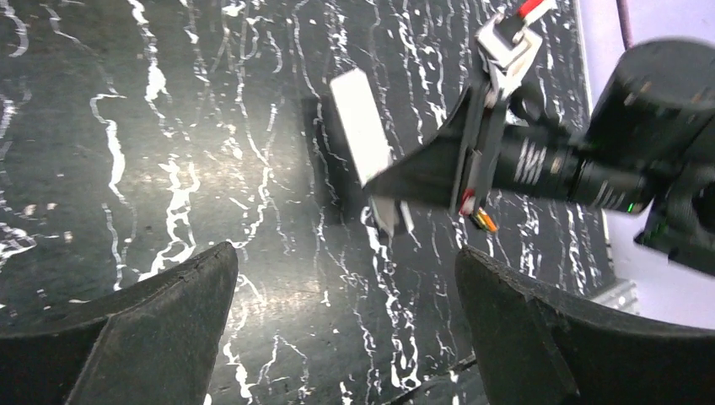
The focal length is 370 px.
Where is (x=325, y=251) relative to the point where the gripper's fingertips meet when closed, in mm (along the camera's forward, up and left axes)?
(217, -27, 24)

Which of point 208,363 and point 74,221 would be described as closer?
point 208,363

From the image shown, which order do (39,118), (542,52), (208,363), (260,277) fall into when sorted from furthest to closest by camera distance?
(542,52)
(260,277)
(39,118)
(208,363)

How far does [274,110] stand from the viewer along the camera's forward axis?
1.134 feet

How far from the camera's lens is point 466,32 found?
1.643 ft

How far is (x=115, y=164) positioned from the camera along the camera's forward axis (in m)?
0.275

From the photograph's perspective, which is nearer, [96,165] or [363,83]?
[96,165]

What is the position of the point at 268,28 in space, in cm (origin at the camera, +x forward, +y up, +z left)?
(34.8, 17.0, 7.9)

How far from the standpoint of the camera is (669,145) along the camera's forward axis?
7.87 inches

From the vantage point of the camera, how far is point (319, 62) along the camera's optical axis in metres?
0.375

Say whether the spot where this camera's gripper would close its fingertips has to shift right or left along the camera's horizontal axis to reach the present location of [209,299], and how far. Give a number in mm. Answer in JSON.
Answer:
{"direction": "left", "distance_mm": 45}

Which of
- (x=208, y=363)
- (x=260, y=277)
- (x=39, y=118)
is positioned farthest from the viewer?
(x=260, y=277)

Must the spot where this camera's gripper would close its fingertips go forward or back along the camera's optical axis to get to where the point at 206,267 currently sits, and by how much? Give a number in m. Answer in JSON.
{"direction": "back", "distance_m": 0.031}

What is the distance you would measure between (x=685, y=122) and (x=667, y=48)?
0.145 feet

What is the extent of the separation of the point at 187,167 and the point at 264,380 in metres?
0.199

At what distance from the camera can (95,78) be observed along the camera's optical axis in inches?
10.68

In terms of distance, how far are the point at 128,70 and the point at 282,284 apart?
21.9 cm

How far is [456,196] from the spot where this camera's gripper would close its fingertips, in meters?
0.156

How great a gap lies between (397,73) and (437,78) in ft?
0.214

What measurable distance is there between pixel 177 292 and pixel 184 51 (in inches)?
10.82

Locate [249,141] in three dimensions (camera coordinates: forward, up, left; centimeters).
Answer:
(33.1, 5.9, 9.2)

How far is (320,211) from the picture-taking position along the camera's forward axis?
36.6cm

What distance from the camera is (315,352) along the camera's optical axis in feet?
1.164

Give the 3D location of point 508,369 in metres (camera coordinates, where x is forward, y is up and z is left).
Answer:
(0.100, -0.045, -0.044)

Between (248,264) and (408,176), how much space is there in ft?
0.526

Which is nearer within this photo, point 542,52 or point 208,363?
point 208,363

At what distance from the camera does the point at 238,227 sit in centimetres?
32.2
